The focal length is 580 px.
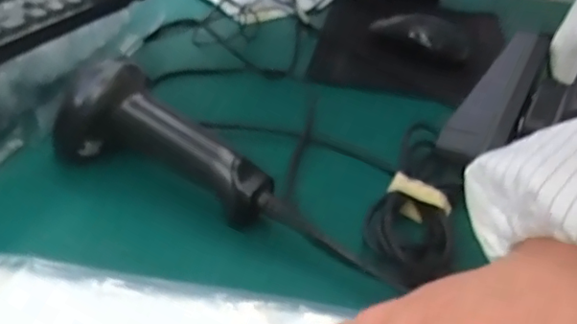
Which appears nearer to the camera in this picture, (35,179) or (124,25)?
(35,179)

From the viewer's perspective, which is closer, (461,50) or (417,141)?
(417,141)

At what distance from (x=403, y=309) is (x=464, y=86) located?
435 mm

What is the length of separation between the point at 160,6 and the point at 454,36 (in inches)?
13.27

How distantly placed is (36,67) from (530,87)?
41.0 cm

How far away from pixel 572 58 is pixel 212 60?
440mm

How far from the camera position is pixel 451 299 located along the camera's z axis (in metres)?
0.213

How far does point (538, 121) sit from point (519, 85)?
0.024 metres

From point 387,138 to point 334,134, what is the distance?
0.042 metres

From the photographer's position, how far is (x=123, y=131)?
40.8cm

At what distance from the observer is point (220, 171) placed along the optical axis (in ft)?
1.221

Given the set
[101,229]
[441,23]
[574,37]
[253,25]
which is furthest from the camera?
[253,25]

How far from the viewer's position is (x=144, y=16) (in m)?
0.648

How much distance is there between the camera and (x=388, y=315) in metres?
0.228

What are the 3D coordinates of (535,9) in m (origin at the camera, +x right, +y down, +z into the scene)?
(0.348, -0.216, 0.823)

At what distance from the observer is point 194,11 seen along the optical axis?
28.88 inches

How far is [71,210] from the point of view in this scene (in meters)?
0.445

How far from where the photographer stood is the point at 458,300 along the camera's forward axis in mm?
211

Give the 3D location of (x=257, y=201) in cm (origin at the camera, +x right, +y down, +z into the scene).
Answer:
(-1.9, 2.5, 36.4)

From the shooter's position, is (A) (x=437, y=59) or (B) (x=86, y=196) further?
(A) (x=437, y=59)

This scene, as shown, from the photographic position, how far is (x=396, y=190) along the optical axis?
40.0cm

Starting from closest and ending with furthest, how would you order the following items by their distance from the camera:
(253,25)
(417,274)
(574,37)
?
(574,37) < (417,274) < (253,25)

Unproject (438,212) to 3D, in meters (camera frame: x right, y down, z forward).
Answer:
(0.101, 0.034, 0.395)
